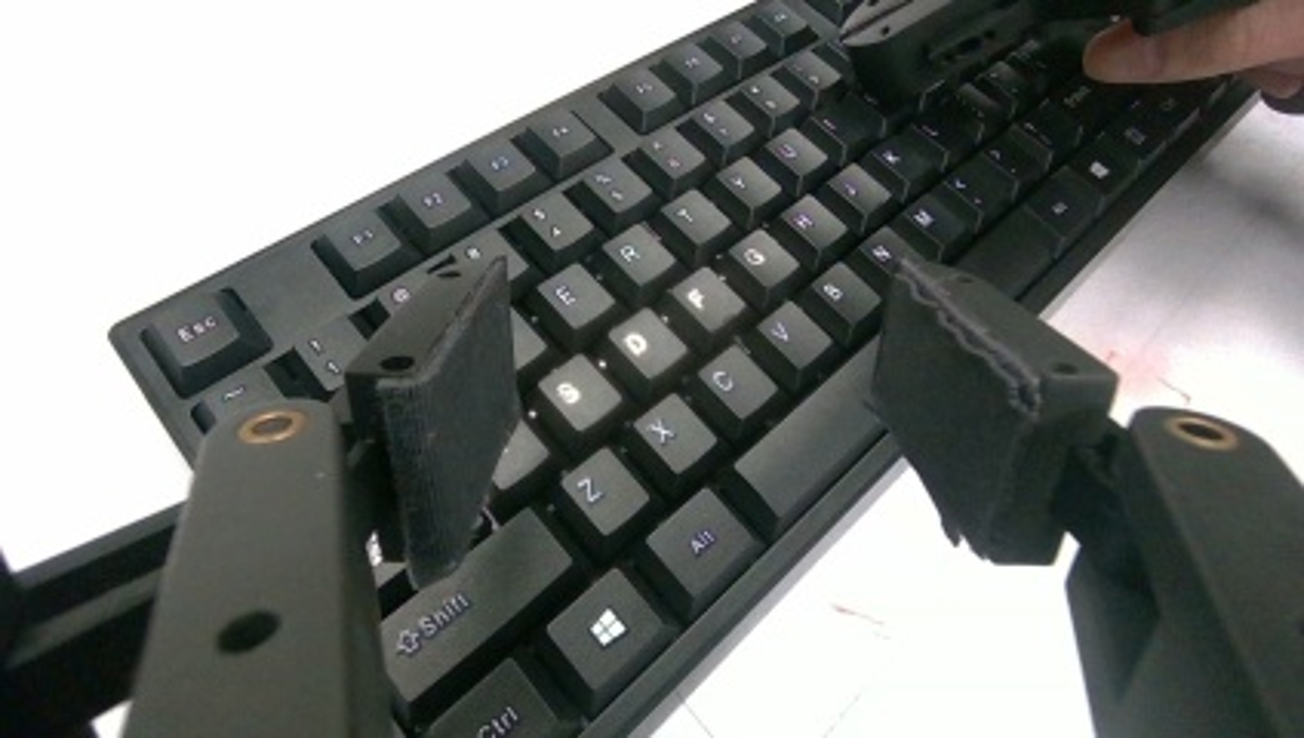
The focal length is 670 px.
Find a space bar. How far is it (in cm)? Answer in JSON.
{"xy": [813, 447], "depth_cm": 14.1}
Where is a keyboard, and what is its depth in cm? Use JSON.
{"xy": [702, 201], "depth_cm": 16.6}
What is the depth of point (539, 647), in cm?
11.9
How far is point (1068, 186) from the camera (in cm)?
18.8
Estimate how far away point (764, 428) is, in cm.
14.6
